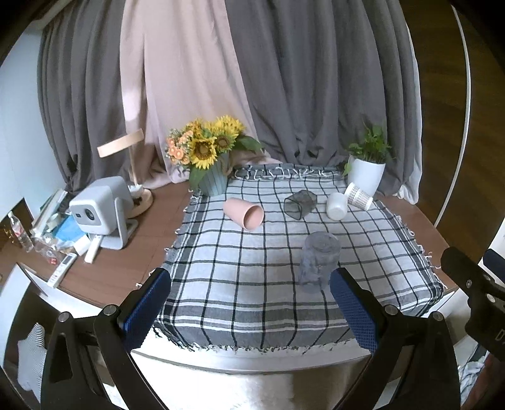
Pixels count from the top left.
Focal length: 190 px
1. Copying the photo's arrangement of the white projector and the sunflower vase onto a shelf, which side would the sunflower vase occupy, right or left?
right
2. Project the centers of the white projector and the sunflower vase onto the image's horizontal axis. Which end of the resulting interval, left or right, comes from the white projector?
left
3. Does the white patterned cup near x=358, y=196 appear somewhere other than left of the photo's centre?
yes
